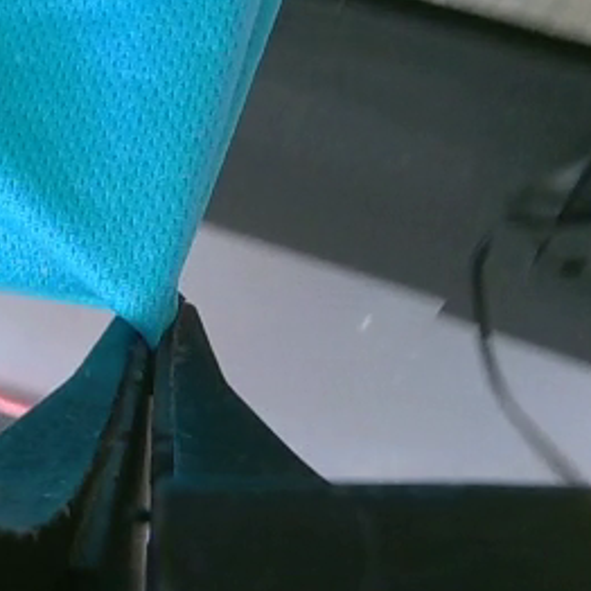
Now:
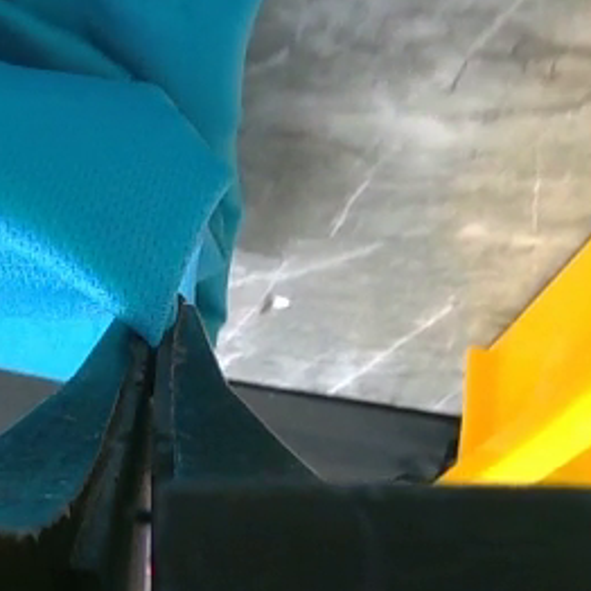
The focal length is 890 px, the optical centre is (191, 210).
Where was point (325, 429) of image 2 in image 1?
[406, 105]
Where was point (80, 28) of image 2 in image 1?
out of view
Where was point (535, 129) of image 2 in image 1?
out of view
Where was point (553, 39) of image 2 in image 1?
out of view
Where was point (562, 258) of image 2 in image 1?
out of view
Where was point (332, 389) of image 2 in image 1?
out of view
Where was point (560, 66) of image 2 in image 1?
out of view
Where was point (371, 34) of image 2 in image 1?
out of view
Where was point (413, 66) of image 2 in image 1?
out of view
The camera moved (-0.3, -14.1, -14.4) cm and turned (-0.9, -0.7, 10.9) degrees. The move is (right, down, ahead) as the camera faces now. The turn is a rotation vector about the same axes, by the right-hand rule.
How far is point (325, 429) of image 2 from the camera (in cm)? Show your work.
Match in image 1: (406, 105)
Lens distortion: small
Corrected for the turn = (406, 105) rotated by (0.9, 0.7, -10.9) degrees = (393, 51)
Parallax in y = 51 - 429 = -378 px
Pixels from centre = 51 - 210 = -159 px
Depth = (focal length * move down - pixels from centre * move ahead) / parallax = (890 * (-14.1) - (-159) * (-14.4)) / (-378) = (-12549 - 2289.6) / (-378) = -14838.6 / (-378) = 39.3 cm
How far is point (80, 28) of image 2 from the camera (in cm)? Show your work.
Match in image 1: out of view, so can't triangulate
Depth ~ 18.8 cm
